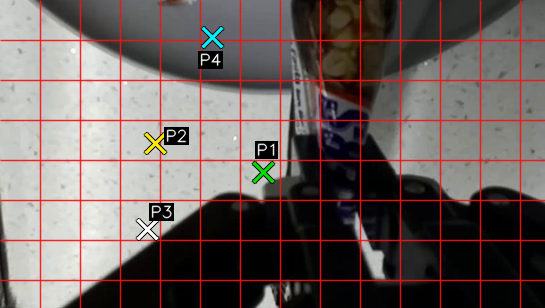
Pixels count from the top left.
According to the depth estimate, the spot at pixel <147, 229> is 26.2 centimetres from the camera.
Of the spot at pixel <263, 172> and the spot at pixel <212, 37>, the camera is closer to the spot at pixel <212, 37>.
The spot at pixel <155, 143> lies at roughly 23.7 centimetres from the camera.
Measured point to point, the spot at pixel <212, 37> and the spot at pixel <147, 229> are 11.3 centimetres apart.
